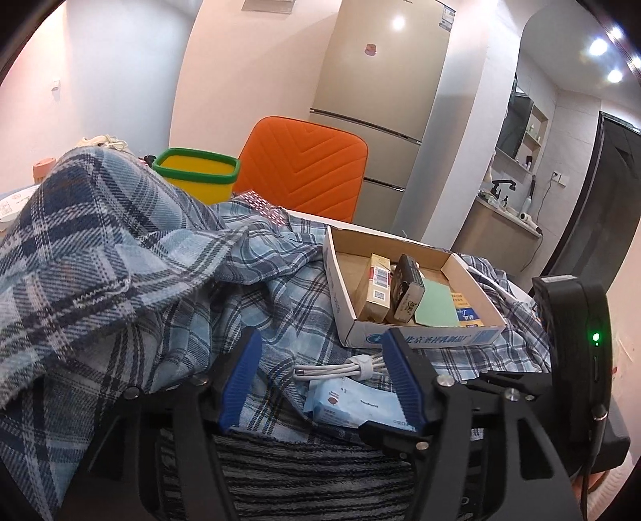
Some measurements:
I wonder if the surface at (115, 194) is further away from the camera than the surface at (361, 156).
No.

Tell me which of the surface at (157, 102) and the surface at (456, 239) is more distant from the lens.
surface at (157, 102)

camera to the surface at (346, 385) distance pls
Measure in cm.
16.9

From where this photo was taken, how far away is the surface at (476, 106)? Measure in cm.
86.8

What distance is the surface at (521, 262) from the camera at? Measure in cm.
142.6

